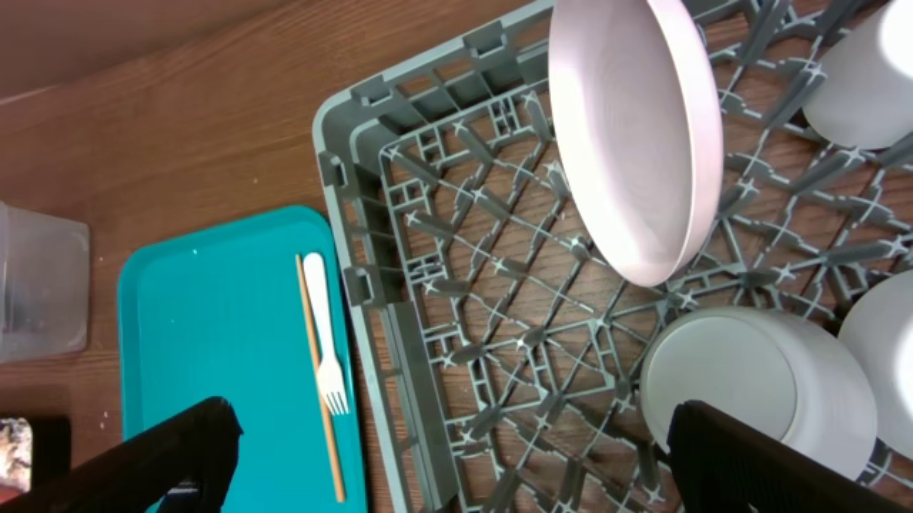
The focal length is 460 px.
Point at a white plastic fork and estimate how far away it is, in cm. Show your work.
Pixel: (331, 384)
Edges: (309, 254), (336, 413)
Span in pixels = √((336 − 309)² + (413 − 254)²) = 161 px
Physical span ≈ 15.6 cm
Distance = focal length × physical span ÷ span in pixels = 460 × 15.6 ÷ 161 = 44.6 cm
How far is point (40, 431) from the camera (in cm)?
54.3
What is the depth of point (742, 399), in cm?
24.5
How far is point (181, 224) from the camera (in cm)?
53.9
